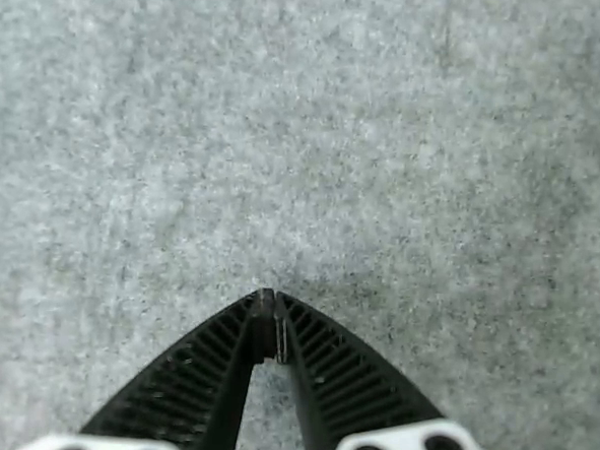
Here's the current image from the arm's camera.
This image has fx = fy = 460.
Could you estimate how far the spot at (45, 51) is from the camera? About 14.3 cm from the camera.
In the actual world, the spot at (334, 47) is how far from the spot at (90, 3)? Estimated: 7.7 cm.
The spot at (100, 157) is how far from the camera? It's 13.9 cm away.
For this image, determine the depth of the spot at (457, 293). The spot at (457, 293) sits about 12.6 cm away.
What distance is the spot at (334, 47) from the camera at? The depth is 13.4 cm.
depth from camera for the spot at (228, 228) It's 13.3 cm away.
